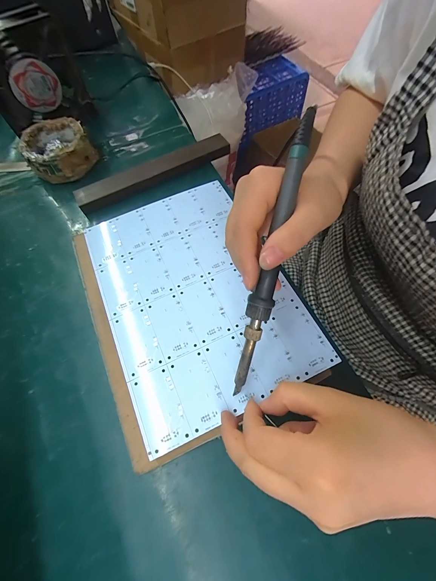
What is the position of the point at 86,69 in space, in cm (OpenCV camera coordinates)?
(-23.5, -39.7, 47.6)

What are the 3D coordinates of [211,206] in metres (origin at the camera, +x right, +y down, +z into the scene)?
(-0.008, -0.095, 0.301)

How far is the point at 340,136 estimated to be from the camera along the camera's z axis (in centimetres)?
25.9

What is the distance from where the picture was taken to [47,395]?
0.24 meters

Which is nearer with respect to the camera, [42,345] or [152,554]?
[152,554]

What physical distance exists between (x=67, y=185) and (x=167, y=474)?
35.7 cm

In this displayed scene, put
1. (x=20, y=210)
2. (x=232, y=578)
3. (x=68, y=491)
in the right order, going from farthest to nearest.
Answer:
(x=20, y=210)
(x=68, y=491)
(x=232, y=578)

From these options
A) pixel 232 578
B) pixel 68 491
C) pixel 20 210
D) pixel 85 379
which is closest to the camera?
pixel 232 578

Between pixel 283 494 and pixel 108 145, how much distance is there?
1.491 ft

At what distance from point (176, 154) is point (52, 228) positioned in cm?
18.4

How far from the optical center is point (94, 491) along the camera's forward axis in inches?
7.92

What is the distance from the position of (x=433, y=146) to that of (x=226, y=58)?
0.87m

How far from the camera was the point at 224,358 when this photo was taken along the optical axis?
0.22m

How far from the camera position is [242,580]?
0.581ft

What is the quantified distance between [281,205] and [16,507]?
29.6 cm

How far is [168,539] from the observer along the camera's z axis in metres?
0.19

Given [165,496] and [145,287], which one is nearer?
[165,496]

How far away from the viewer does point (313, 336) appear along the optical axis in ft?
0.75

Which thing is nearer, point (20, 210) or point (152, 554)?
point (152, 554)

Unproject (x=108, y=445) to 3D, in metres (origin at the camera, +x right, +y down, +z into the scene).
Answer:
(-0.089, 0.126, 0.215)

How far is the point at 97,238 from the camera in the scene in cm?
28.8

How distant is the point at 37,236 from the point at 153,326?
0.20 m

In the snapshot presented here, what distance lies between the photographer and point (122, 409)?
0.22 meters
